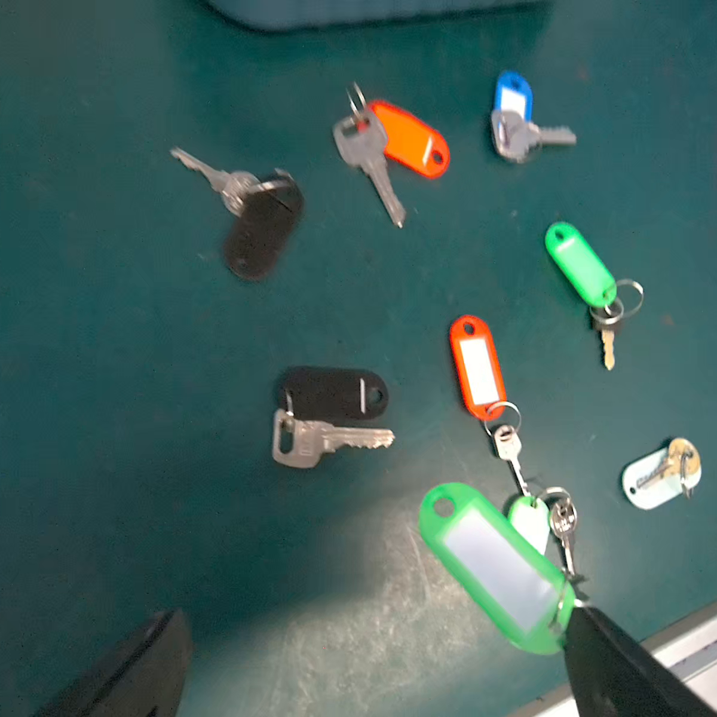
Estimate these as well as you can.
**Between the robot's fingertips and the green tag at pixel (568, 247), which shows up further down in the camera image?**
the robot's fingertips

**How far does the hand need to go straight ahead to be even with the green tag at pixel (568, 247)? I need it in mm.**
149 mm

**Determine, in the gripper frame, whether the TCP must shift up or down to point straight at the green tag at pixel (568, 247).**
up

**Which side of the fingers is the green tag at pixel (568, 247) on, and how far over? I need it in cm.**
right: 9.8 cm

